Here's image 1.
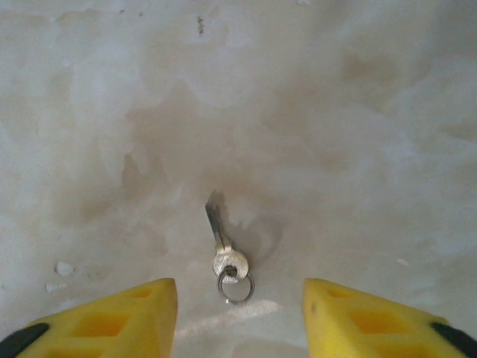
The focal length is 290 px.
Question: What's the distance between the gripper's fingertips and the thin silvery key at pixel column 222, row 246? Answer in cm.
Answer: Roughly 3.0 centimeters

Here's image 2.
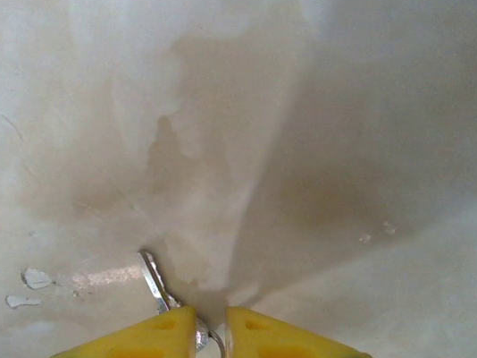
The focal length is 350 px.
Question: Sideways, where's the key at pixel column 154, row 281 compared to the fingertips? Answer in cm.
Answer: 1.6 centimeters to the left

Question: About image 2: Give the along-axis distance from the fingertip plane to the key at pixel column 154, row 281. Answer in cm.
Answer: Roughly 0.7 centimeters

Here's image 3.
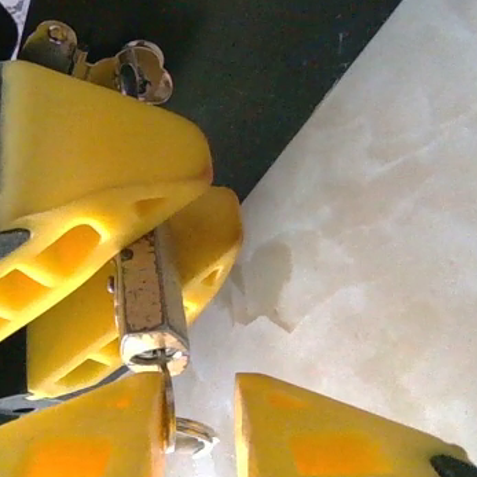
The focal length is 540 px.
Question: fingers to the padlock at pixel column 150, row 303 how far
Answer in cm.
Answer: Roughly 1.9 centimeters

